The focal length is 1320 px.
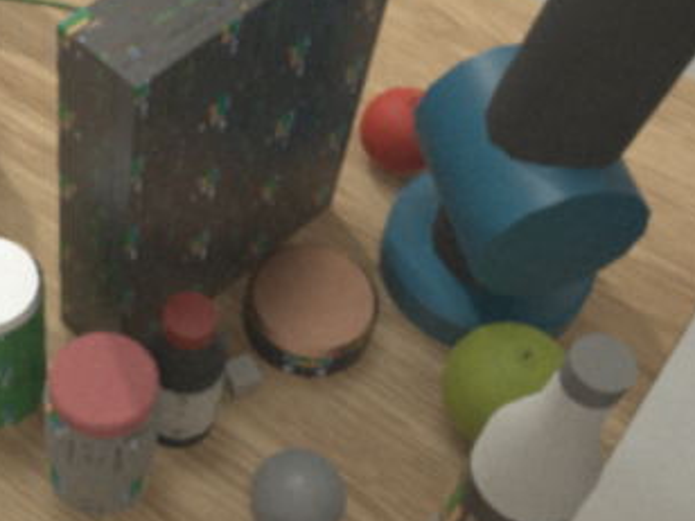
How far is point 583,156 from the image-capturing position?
30.02 inches

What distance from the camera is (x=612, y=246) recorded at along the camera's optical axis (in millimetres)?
823

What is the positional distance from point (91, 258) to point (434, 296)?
0.762 feet

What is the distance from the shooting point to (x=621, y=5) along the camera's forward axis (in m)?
0.682

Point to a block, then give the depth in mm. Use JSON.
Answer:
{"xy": [242, 377], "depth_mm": 824}

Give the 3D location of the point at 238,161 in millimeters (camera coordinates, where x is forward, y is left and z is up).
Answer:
(753, 62, 57)

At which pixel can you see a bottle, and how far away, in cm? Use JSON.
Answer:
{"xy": [529, 474], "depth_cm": 67.0}

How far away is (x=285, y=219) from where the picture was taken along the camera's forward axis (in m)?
0.880

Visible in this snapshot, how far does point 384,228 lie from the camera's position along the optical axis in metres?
0.900

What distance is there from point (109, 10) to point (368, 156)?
13.63 inches

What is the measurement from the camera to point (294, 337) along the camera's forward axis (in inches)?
32.62

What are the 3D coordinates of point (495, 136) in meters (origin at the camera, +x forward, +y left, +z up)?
(0.783, -0.083, 0.072)

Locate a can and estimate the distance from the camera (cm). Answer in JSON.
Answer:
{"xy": [310, 310], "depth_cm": 84.2}

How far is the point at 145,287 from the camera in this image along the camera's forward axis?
768mm

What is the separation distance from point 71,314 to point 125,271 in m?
0.110

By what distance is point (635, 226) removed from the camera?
2.657 feet
